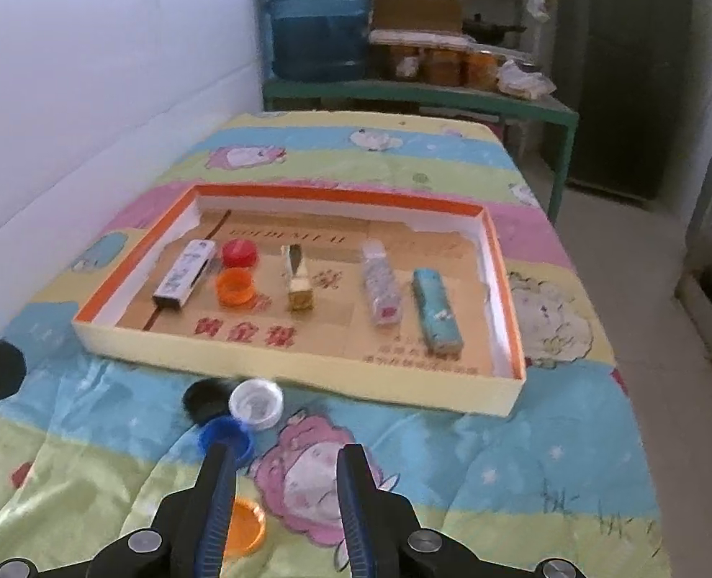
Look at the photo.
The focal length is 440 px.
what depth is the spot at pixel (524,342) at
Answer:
31.7 centimeters
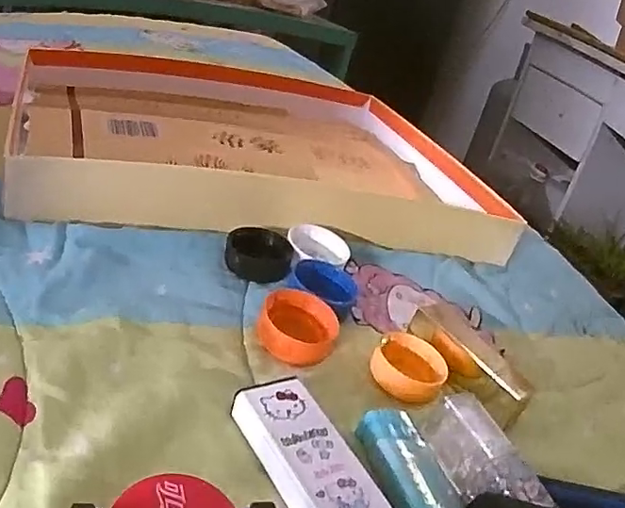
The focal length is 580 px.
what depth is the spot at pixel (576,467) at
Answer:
21.7 centimeters
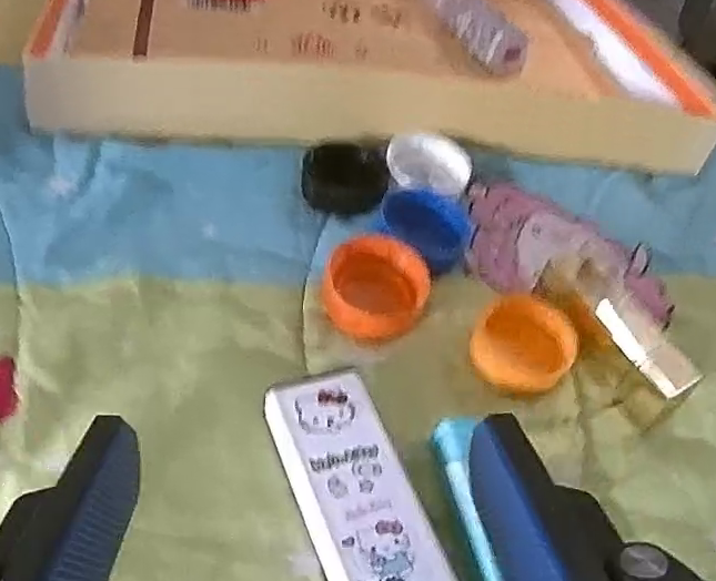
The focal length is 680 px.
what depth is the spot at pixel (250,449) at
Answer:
16.3 centimeters
